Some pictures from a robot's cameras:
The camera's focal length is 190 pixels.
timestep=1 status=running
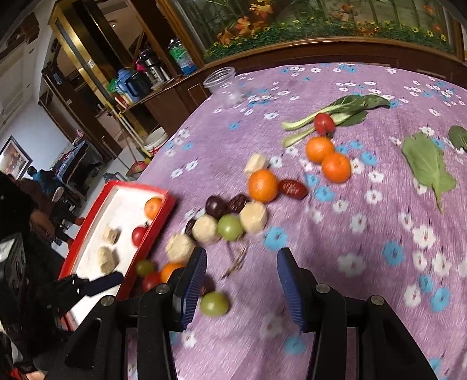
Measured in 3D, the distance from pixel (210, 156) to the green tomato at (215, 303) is 9.2 inches.
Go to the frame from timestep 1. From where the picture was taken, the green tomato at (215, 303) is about 5.9 inches away.
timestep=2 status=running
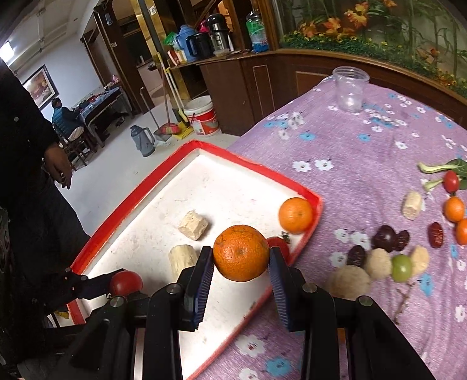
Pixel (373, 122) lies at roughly 11.4 inches from the camera.
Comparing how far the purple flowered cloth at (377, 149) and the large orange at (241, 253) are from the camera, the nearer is the large orange.
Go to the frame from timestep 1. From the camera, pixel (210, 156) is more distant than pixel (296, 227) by 5.5 inches.
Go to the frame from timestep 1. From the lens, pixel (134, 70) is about 58.7 inches away.
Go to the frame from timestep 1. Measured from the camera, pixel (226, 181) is 10.5 inches away.
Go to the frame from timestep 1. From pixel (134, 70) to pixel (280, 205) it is 81.3 inches.
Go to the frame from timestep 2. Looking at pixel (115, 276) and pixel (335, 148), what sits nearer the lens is pixel (115, 276).
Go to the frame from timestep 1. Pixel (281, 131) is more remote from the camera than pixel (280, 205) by 3.4 inches.
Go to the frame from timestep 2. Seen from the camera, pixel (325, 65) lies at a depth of 35.5 inches.
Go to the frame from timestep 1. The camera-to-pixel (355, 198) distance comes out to 6.8 inches.
